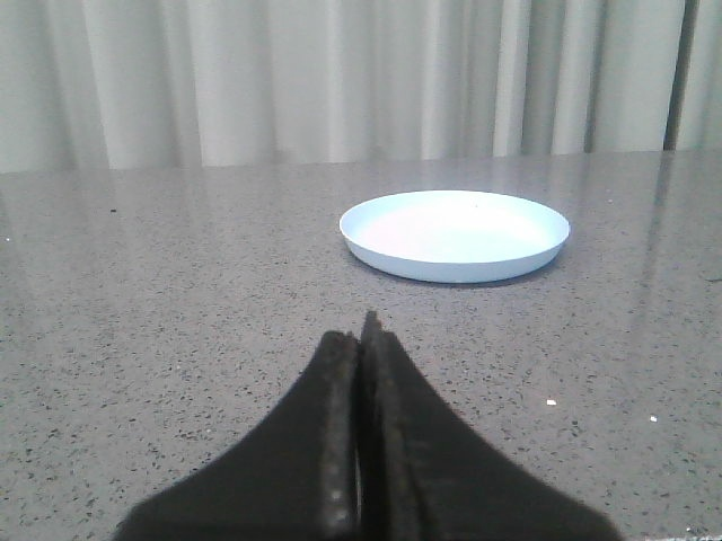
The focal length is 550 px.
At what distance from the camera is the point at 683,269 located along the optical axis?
0.401 metres

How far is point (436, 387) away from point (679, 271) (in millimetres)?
233

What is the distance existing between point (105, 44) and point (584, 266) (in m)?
0.646

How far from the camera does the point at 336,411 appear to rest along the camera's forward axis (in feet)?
0.279

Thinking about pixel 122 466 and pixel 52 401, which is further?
pixel 52 401

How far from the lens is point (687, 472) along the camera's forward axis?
21.9cm

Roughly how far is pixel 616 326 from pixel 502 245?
0.142 m

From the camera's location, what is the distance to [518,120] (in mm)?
785

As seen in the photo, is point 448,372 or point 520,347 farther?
point 520,347

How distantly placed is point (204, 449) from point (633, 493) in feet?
0.565

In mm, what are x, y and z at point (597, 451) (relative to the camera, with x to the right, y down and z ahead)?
(98, 86, 231)

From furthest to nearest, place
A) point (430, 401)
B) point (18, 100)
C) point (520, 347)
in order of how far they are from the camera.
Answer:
1. point (18, 100)
2. point (520, 347)
3. point (430, 401)

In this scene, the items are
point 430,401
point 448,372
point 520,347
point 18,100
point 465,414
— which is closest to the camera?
point 430,401

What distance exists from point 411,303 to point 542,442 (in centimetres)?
14.2

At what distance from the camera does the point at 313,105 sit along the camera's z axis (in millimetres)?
774

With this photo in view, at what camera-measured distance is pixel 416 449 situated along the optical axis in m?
0.074

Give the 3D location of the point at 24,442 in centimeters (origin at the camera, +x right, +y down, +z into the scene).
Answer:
(-15.0, 8.8, 24.8)

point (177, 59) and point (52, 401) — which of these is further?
point (177, 59)

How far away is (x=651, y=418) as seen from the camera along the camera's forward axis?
24.9 cm

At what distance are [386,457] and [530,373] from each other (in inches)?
8.82

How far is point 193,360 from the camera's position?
307 mm

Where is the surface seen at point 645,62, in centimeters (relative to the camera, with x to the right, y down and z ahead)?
(39.0, -25.2, 76.7)

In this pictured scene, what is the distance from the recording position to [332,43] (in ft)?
2.392
